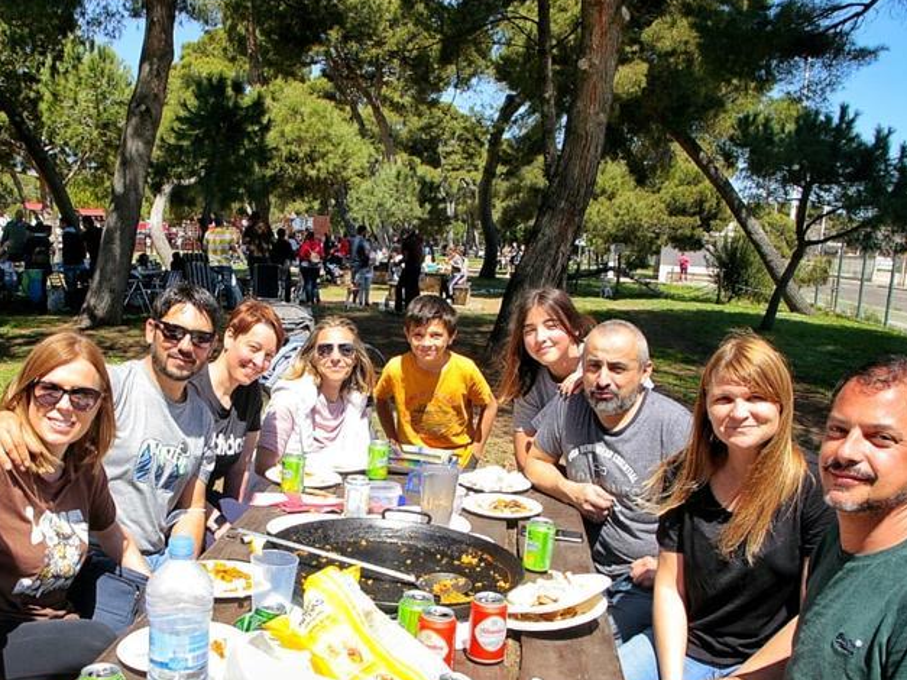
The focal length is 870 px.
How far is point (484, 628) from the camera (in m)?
2.049
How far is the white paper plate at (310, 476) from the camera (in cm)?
368.2
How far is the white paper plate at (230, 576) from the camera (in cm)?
249.0
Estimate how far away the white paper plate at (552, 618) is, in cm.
224.8
